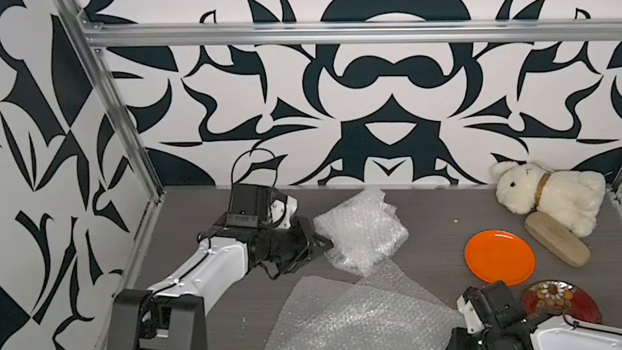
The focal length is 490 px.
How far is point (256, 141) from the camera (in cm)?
116.9
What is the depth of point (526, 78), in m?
1.05
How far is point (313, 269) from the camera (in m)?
0.91
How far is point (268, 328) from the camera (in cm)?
97.4
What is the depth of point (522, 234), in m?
1.12
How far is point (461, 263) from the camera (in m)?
1.08
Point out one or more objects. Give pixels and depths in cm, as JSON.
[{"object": "orange bubble wrapped plate", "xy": [500, 257], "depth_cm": 108.8}, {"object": "tan wooden brush", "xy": [559, 240], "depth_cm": 109.2}, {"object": "white plush bunny toy", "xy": [572, 198], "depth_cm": 109.3}, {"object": "aluminium frame rail", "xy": [487, 26], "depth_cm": 96.3}]
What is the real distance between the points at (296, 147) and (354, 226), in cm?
34.9
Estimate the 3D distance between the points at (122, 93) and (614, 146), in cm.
112.6
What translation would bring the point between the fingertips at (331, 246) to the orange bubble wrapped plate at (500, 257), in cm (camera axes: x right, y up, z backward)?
36.3, -2.7, -14.4
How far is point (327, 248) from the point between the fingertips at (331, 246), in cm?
2.6
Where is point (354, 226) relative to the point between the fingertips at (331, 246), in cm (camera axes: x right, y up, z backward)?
4.4, 3.8, 1.4
